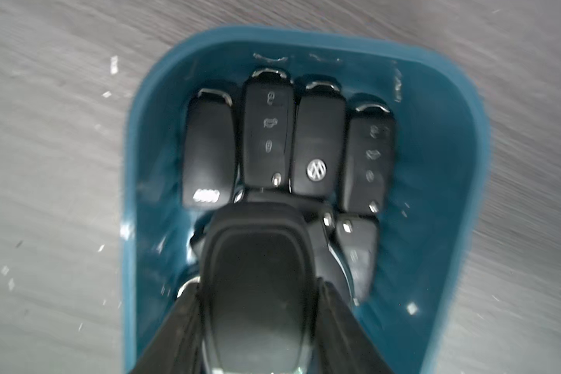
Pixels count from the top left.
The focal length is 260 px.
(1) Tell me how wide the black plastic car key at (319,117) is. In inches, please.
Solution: 1.2 in
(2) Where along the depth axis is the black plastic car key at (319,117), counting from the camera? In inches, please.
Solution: 6.1 in
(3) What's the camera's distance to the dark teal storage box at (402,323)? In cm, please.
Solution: 15.3 cm
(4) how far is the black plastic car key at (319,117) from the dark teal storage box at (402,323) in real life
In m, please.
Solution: 0.123 m
